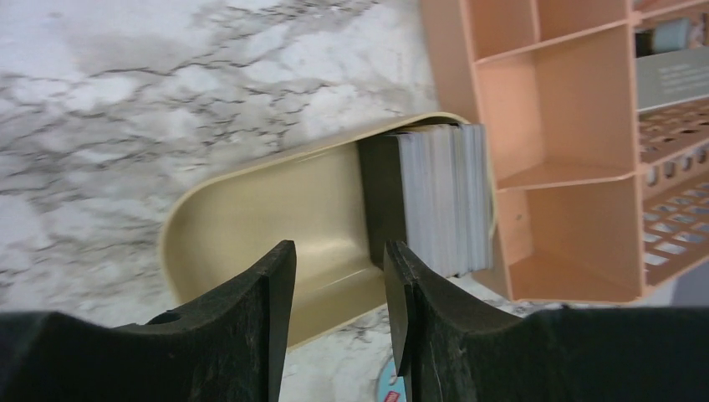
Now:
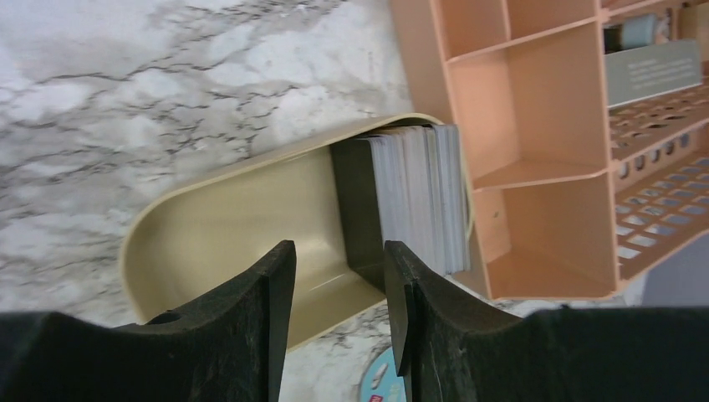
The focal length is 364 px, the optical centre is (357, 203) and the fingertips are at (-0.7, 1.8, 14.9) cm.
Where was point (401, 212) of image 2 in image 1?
[426, 209]
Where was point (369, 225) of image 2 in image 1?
[394, 220]
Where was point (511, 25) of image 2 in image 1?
[540, 27]
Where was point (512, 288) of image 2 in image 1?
[534, 290]
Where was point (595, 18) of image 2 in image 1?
[626, 21]
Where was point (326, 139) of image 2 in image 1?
[354, 135]
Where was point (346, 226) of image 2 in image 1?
[370, 220]
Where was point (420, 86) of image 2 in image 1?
[447, 87]
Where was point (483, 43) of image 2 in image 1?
[511, 45]
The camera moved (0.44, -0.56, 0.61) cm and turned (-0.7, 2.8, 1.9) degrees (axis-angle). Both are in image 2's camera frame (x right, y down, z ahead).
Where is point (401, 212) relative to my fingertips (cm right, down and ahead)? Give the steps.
In image 1: (426, 209)
Lens distortion: small, but there's too little parallax to triangulate reliably
Depth by eye: about 18.8 cm
Right of the camera = (x - centre x) * depth / focal length = (401 - 357) * 18.8 / 364 = 2.3 cm
Down from the camera = (y - centre y) * depth / focal length = (212 - 203) * 18.8 / 364 = 0.5 cm
From the fingertips = (right, down, depth) - fingertips = (2.3, 0.5, 18.8) - (-0.7, 1.8, 14.9) = (3.0, -1.3, 3.9) cm
Would closing now pinch that exact spot? no
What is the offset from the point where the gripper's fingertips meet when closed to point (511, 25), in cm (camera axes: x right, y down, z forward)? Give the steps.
In image 1: (540, 27)
Lens distortion: small
Corrected for the turn = (540, 27) rotated by (0.7, -2.8, -1.9) degrees = (513, 20)
Disparity in y = 20 - 25 = -5 px, too small to triangulate
Depth by eye: about 21.2 cm
Right of the camera: about 9.1 cm
Down from the camera: about -10.5 cm
From the fingertips = (right, down, depth) - fingertips = (9.1, -10.5, 21.2) - (-0.7, 1.8, 14.9) = (9.8, -12.3, 6.3) cm
Would closing now pinch that exact spot? no
